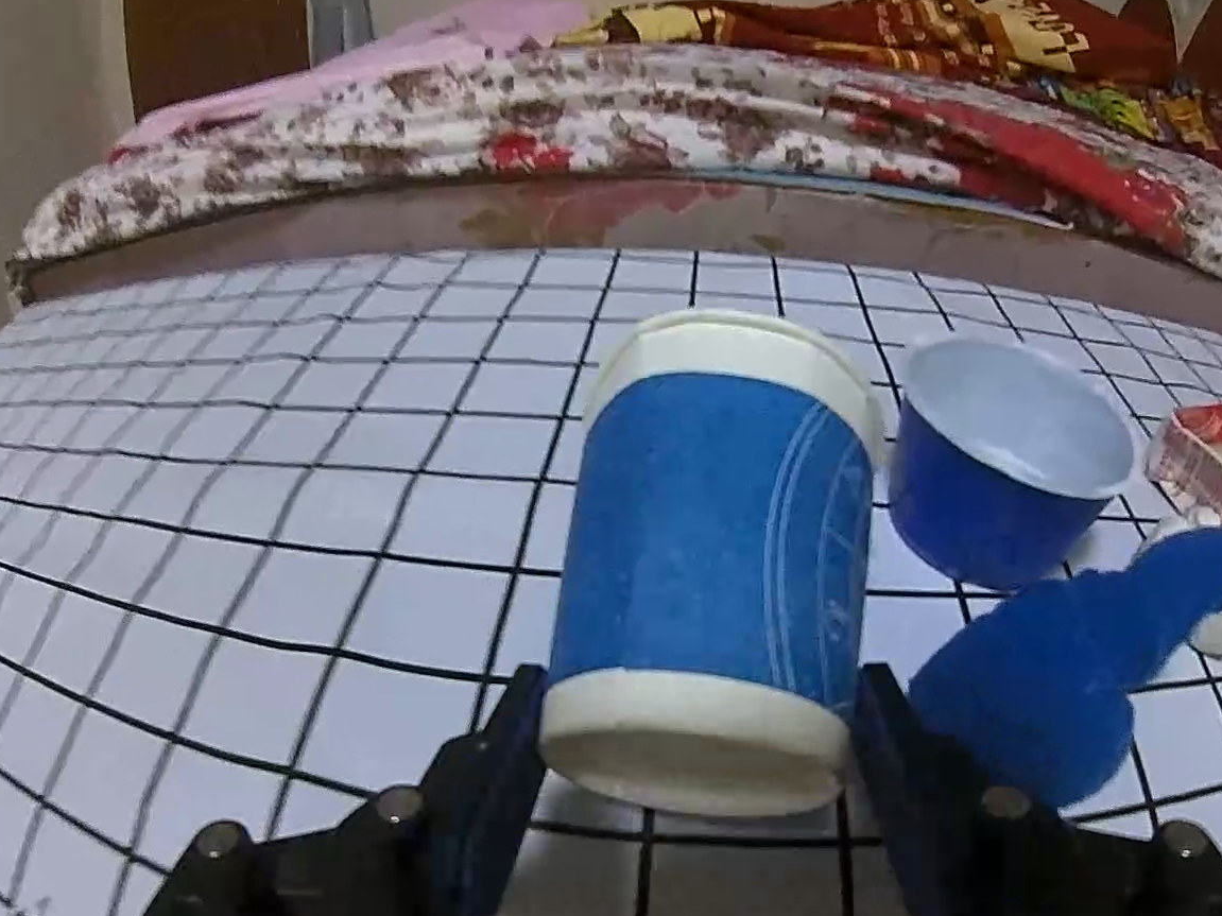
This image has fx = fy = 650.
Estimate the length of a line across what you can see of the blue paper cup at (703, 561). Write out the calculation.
Physical span ≈ 5.0 cm
Edges: (568, 543), (864, 583)
Span in pixels = sqrt((864 - 568)^2 + (583 - 543)^2) = 299 px
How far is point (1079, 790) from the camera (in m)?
0.11
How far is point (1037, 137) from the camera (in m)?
0.41
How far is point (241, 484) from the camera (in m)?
0.20
